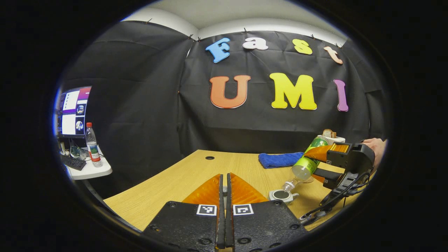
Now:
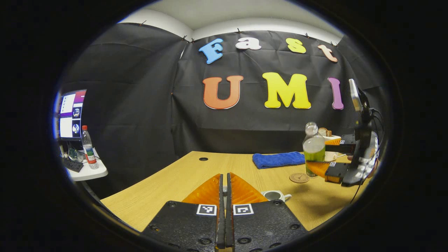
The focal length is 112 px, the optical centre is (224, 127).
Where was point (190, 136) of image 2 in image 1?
[196, 135]
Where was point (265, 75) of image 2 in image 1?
[272, 75]
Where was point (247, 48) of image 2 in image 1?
[254, 48]
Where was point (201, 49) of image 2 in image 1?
[207, 48]
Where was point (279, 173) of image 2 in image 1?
[285, 173]
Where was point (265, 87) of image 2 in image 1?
[272, 87]
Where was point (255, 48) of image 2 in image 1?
[262, 48]
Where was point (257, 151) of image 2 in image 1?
[263, 150]
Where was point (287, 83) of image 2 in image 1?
[293, 84]
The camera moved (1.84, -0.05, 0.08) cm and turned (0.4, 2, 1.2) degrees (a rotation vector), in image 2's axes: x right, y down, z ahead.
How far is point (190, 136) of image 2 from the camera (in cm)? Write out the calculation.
Match in image 1: (196, 135)
Lens distortion: small
Without the rotation = (196, 135) rotated by (-0.4, -2, -1.2) degrees = (192, 136)
Shift in x = 192 - 190 = 2 px, too small to triangulate
Depth ≈ 88.4 cm
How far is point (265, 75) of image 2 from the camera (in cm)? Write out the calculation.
Match in image 1: (272, 75)
Lens distortion: too large to triangulate
Depth ≈ 70.1 cm
